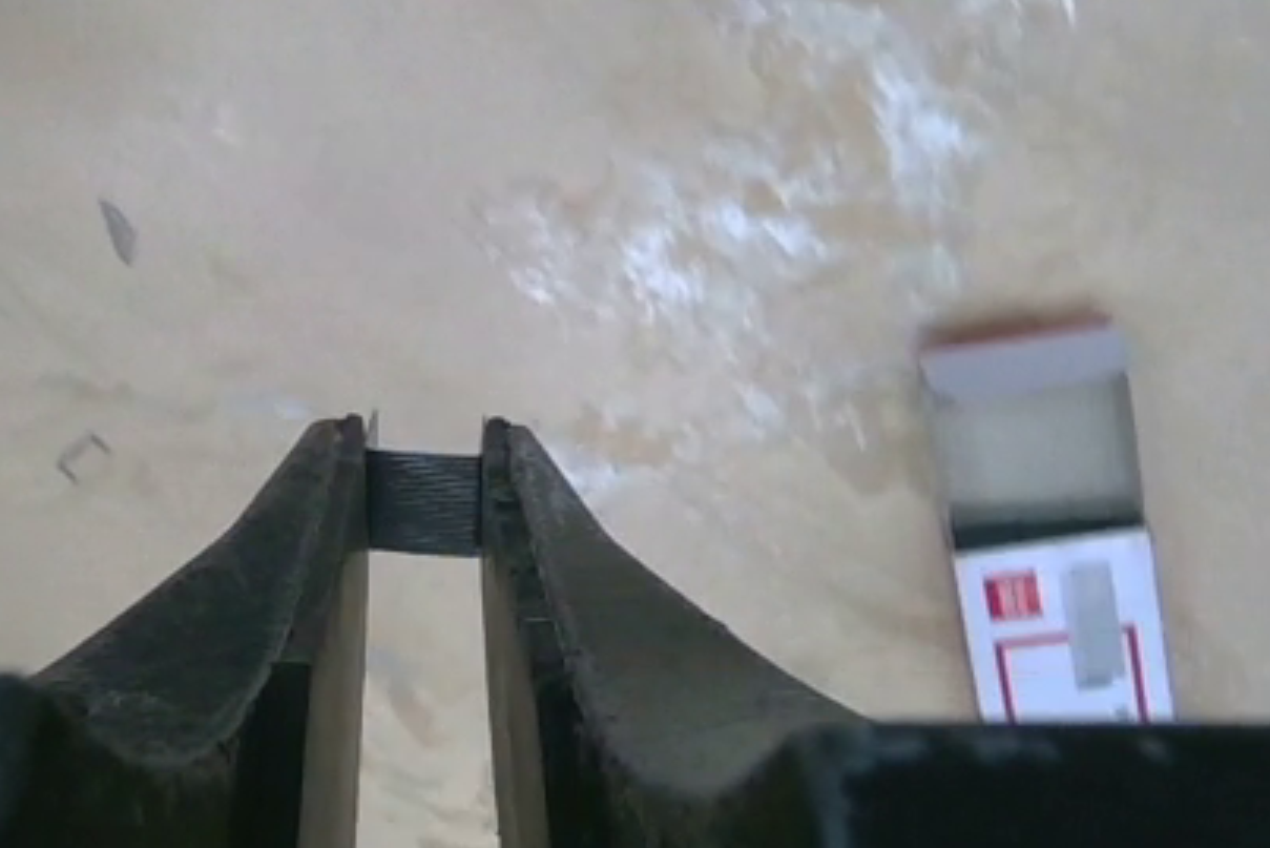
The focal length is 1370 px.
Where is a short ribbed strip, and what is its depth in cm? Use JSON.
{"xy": [427, 505], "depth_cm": 14.9}
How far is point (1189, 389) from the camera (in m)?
0.266
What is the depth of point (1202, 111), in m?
0.249
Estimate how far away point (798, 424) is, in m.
0.284
